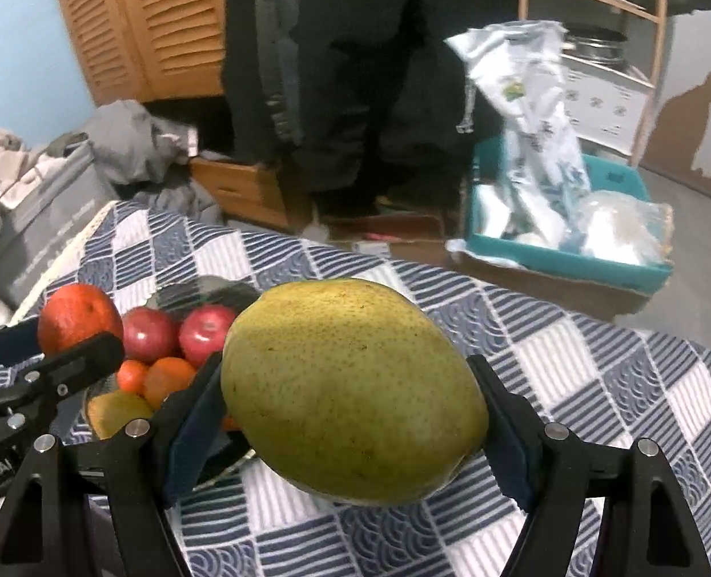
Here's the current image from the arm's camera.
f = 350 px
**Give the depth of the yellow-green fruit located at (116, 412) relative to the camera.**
26 centimetres

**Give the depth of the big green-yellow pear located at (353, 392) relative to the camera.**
8 centimetres

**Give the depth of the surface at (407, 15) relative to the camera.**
39 centimetres

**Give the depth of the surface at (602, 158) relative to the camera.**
53 centimetres

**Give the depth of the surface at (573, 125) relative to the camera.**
54 centimetres

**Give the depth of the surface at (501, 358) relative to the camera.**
33 centimetres

